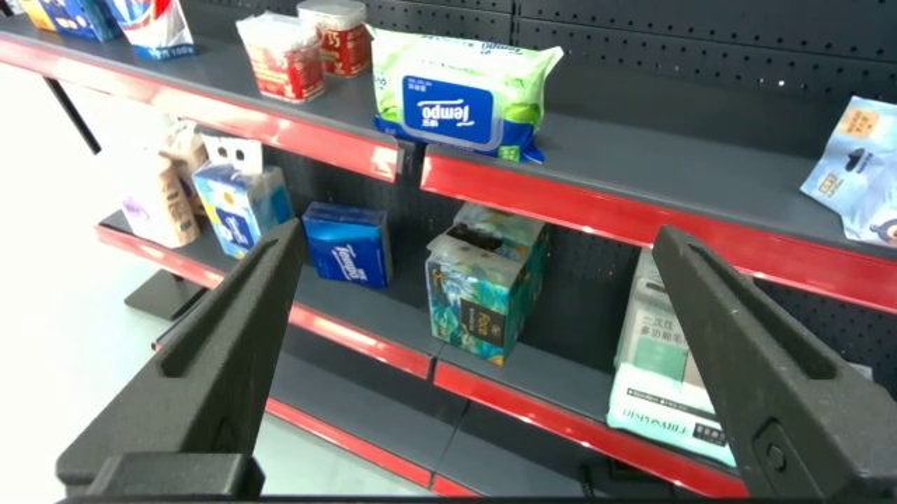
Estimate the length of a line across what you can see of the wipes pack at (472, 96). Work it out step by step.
Actual size ≈ 17.1 cm
Endpoints: (375, 85), (542, 104)
Size in the image = √((542 − 375)² + (104 − 85)²) = 168 px
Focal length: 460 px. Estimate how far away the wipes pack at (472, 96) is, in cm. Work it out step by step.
Depth = focal length × actual size ÷ size in the image = 460 × 17.1 ÷ 168 = 46.8 cm
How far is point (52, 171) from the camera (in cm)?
184.2
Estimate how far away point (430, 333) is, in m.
0.82
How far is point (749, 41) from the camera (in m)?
0.56
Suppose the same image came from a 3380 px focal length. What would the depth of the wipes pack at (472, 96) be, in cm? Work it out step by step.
Depth = focal length × actual size ÷ size in the image = 3380 × 17.1 ÷ 168 = 344.0 cm
